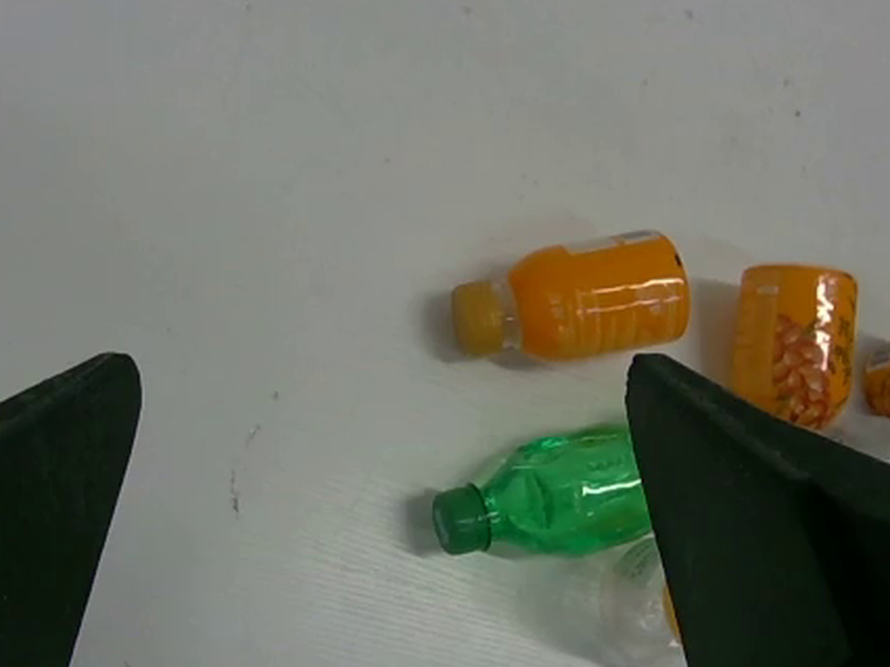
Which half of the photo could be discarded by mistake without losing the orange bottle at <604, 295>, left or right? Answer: left
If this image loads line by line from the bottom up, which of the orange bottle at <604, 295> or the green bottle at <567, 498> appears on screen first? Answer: the green bottle
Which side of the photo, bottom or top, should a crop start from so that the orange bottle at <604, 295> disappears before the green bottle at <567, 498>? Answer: top
